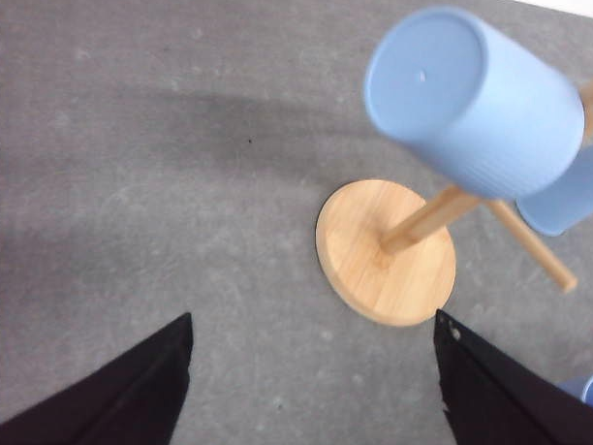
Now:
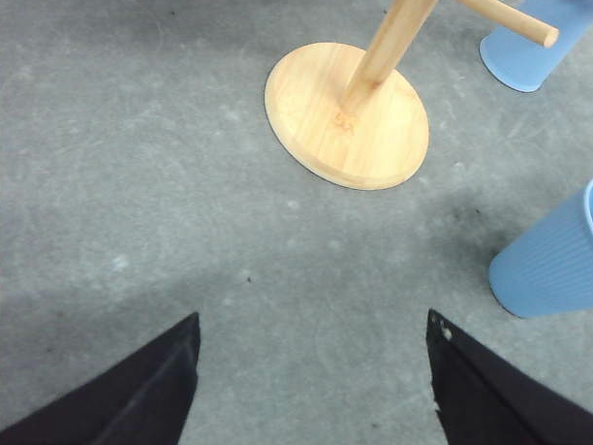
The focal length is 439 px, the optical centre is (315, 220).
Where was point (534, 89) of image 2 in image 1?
[557, 234]
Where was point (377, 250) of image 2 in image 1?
[394, 388]
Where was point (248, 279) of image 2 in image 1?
[280, 407]
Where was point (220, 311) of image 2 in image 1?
[253, 436]
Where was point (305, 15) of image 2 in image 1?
[361, 146]
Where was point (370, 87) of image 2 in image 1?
[410, 242]
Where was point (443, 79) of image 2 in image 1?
[475, 217]
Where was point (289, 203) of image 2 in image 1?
[324, 333]
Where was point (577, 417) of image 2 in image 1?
on the gripper
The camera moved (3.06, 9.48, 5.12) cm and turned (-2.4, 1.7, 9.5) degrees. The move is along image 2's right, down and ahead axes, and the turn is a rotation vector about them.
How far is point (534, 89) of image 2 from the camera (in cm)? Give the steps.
Same point in image 1: (557, 234)
Lens distortion: small
Corrected for the turn = (557, 234) rotated by (2.4, -1.7, -9.5) degrees = (538, 177)
Disparity in y = 177 - 89 = 88 px
Pixels from centre = 177 - 220 = -43 px
Depth = (focal length * move down - pixels from centre * move ahead) / disparity = (439 * 9.48 - (-43) * 5.12) / 88 = (4161.72 - (-220.16)) / 88 = 4381.88 / 88 = 49.8 cm
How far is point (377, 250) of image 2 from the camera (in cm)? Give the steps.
Same point in image 1: (394, 388)
Lens distortion: small
Corrected for the turn = (394, 388) rotated by (2.4, -1.7, -9.5) degrees = (404, 353)
Disparity in y = 353 - 250 = 103 px
Pixels from centre = 353 - 220 = 133 px
Depth = (focal length * move down - pixels from centre * move ahead) / disparity = (439 * 9.48 - 133 * 5.12) / 103 = (4161.72 - 680.96) / 103 = 3480.76 / 103 = 33.8 cm
